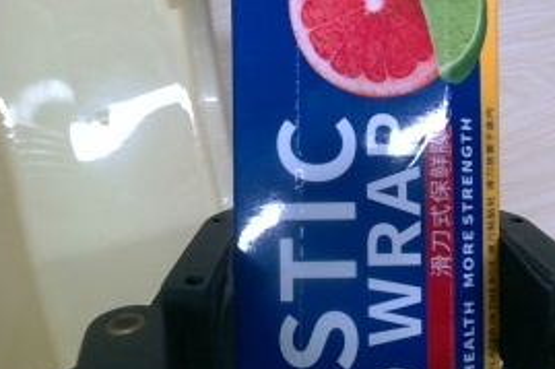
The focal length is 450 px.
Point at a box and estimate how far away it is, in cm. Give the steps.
Pixel: (355, 233)
Edge pixels: (235, 213), (497, 211)
Span in pixels = √((497 − 235)² + (213 − 211)²) = 262 px
Physical span ≈ 4.9 cm
Depth = focal length × physical span ÷ span in pixels = 450 × 4.9 ÷ 262 = 8.4 cm
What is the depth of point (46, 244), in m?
0.319
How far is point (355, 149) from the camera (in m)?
0.082
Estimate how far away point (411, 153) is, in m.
0.082
